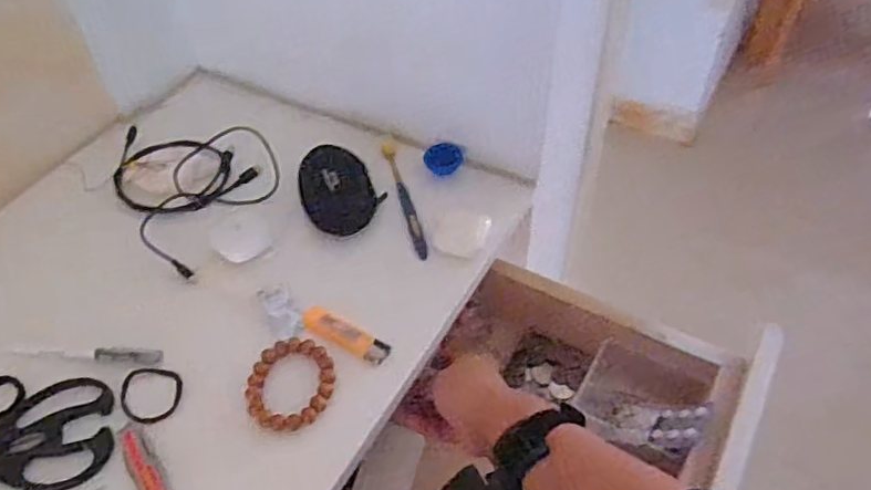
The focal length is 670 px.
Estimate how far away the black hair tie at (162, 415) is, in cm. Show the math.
Edges: (118, 394), (183, 394)
Real span parallel to the image plane ≈ 5.3 cm
Span in the image = 183 − 118 = 65 px
Distance = focal length × real span ÷ span in the image = 670 × 5.3 ÷ 65 = 54.6 cm
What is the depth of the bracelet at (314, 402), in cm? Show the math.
Edges: (290, 338), (290, 433)
Real span parallel to the image plane ≈ 7.7 cm
Span in the image = 433 − 338 = 95 px
Distance = focal length × real span ÷ span in the image = 670 × 7.7 ÷ 95 = 54.3 cm
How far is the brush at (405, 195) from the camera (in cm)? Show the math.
Edges: (387, 142), (425, 260)
Real span parallel to the image plane ≈ 12.5 cm
Span in the image = √((425 − 387)² + (260 − 142)²) = 124 px
Distance = focal length × real span ÷ span in the image = 670 × 12.5 ÷ 124 = 67.5 cm
